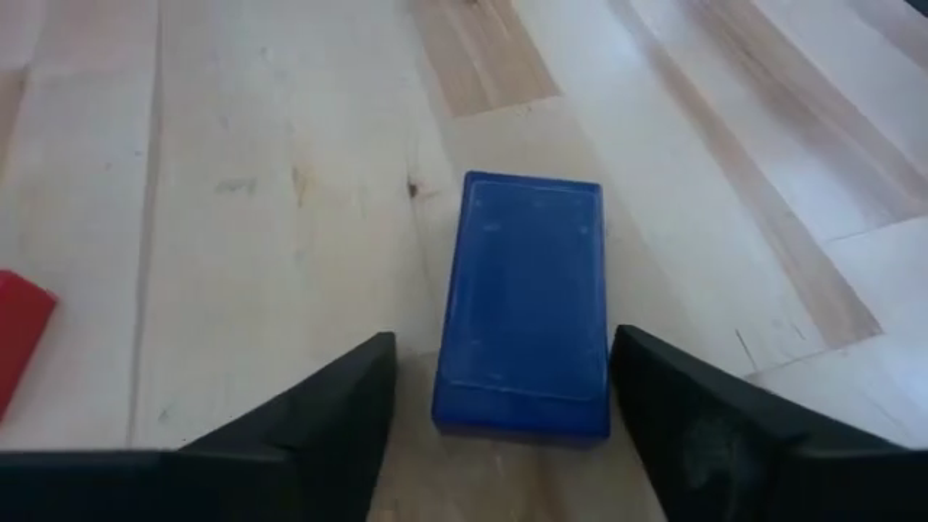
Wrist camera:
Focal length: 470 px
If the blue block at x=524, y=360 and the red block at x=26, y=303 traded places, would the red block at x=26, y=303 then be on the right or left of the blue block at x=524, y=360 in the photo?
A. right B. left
A. right

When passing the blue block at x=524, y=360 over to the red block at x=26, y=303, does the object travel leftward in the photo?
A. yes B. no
A. yes

